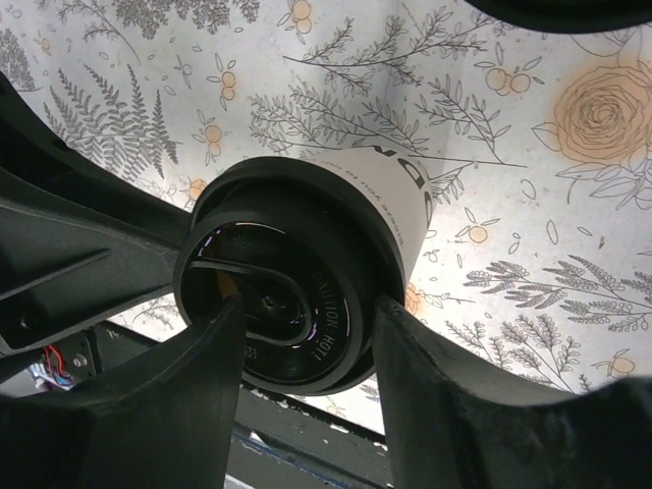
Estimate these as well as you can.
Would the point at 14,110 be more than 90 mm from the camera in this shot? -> yes
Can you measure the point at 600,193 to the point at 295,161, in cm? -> around 14.9 cm
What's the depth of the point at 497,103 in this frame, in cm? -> around 21.0 cm
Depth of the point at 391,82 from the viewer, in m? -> around 0.226 m
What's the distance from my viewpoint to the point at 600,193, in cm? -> around 20.6 cm
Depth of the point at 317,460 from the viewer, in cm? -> around 36.3 cm
